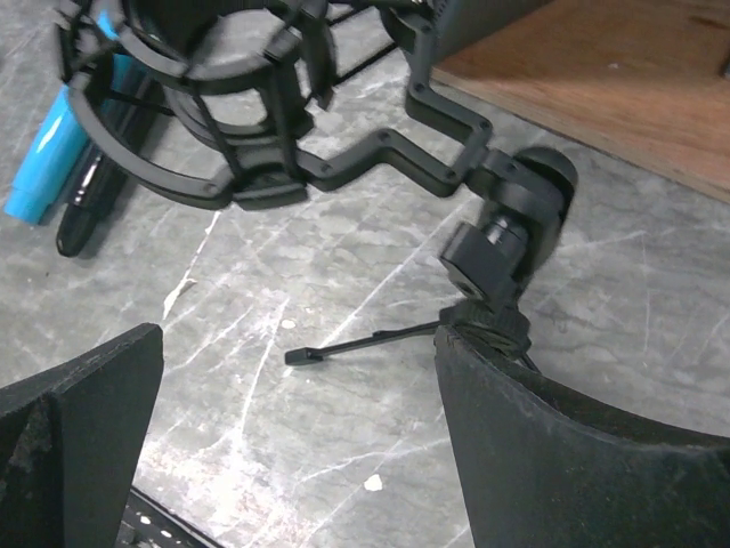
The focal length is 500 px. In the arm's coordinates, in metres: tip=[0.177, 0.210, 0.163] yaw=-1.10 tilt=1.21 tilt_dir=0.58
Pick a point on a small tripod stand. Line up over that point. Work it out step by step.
Small tripod stand: at (494, 246)
Spot straight below the gripper: (377, 385)
Gap right in the image ≈ 0.056 m
Gap up in the image ≈ 0.010 m
Image right, in the arm's axes = (cos(yaw), sin(yaw)) = (cos(-1.10), sin(-1.10)) = (0.454, -0.891)
Image up, in the arm's axes = (-sin(yaw), cos(yaw)) = (0.891, 0.454)
Move = gap right * image right + gap up * image up = 0.056 * (0.454, -0.891) + 0.010 * (0.891, 0.454) = (0.034, -0.045) m
Target = tip + move = (0.177, 0.210) + (0.034, -0.045) = (0.211, 0.165) m
Length of the move = sqrt(0.034^2 + (-0.045)^2) = 0.056 m
Lined up already (within 0.02 m)? 0.056 >= 0.02, so no
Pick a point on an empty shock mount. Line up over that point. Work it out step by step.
Empty shock mount: at (199, 102)
Spot straight below the gripper: (377, 385)
Gap right in the image ≈ -0.003 m
Gap up in the image ≈ 0.038 m
Image right, in the arm's axes = (cos(yaw), sin(yaw)) = (cos(-1.10), sin(-1.10)) = (0.454, -0.891)
Image up, in the arm's axes = (-sin(yaw), cos(yaw)) = (0.891, 0.454)
Move = gap right * image right + gap up * image up = -0.003 * (0.454, -0.891) + 0.038 * (0.891, 0.454) = (0.032, 0.020) m
Target = tip + move = (0.177, 0.210) + (0.032, 0.020) = (0.209, 0.230) m
Length of the move = sqrt(0.032^2 + 0.020^2) = 0.038 m
Lined up already (within 0.02 m)? 0.038 >= 0.02, so no
